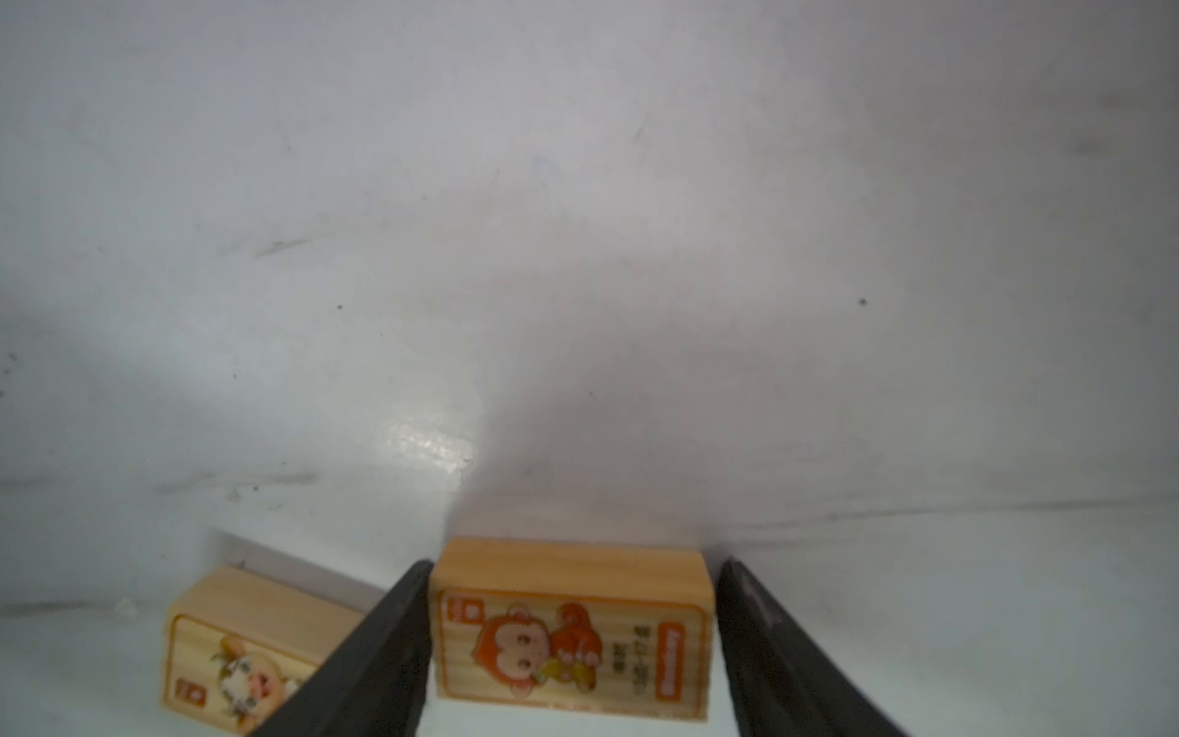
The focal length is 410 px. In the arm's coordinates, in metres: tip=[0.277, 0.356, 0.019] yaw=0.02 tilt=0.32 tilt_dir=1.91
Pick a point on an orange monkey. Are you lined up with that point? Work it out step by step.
Orange monkey: at (571, 628)
Where the gripper would land: (570, 584)
Offset right in the image ≈ 0.002 m
Offset up in the image ≈ -0.002 m
Image right, in the arm's axes = (cos(yaw), sin(yaw)) = (cos(0.02), sin(0.02)) = (1.000, 0.020)
Image up, in the arm's axes = (-sin(yaw), cos(yaw)) = (-0.020, 1.000)
Move = offset right · image right + offset up · image up = 0.002 · (1.000, 0.020) + (-0.002) · (-0.020, 1.000) = (0.002, -0.002) m
New position = tip + move = (0.277, 0.356) + (0.002, -0.002) = (0.279, 0.354) m
Length of the move = √(0.002² + (-0.002)²) = 0.003 m
Lined up (within 0.02 m)? 0.003 < 0.02, so yes
